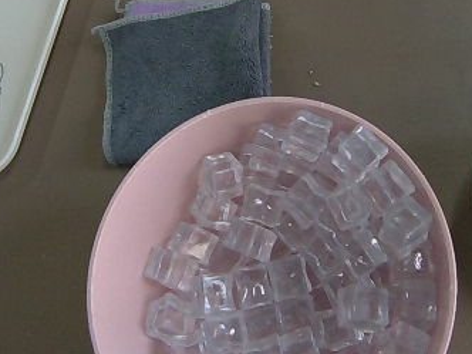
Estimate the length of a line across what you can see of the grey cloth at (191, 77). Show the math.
Physical size ≈ 12.5 cm
Opposite edges: (107, 84), (268, 71)
Size in the image = √((268 − 107)² + (84 − 71)²) = 162 px
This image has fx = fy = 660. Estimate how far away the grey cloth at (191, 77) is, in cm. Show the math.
Distance from the camera = focal length × physical size ÷ size in the image = 660 × 12.5 ÷ 162 = 50.9 cm
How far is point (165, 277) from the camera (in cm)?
40.3
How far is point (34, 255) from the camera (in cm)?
47.3
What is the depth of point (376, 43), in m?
0.485
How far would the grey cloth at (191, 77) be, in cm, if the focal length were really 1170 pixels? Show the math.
Distance from the camera = focal length × physical size ÷ size in the image = 1170 × 12.5 ÷ 162 = 90.3 cm
